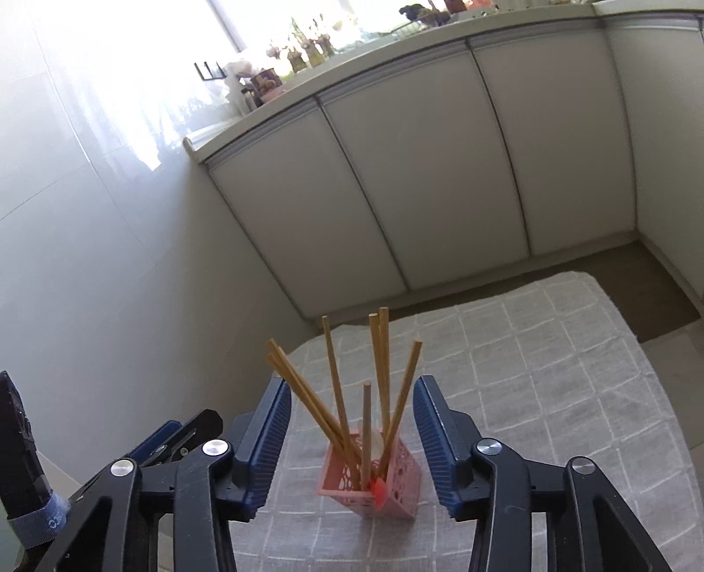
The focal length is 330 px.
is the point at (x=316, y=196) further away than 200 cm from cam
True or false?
False.

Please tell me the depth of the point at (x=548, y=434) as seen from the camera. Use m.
0.29 m or so.

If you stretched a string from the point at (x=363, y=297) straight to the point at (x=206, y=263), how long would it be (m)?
Looks like 0.49 m.

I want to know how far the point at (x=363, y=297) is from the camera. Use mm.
The camera is 1026 mm from the point at (x=363, y=297).

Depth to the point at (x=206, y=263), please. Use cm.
About 77 cm.

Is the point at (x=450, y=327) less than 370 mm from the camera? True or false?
False.

